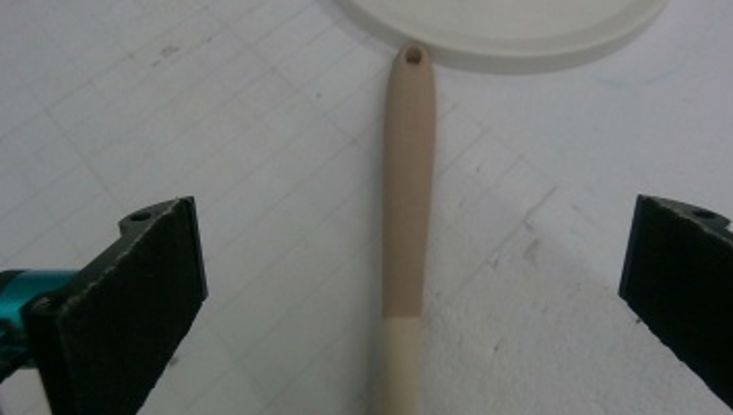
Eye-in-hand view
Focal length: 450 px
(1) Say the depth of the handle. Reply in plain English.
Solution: 17.5 cm, roughly.
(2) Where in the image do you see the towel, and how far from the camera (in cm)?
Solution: I can't tell, because I don't see any towel.
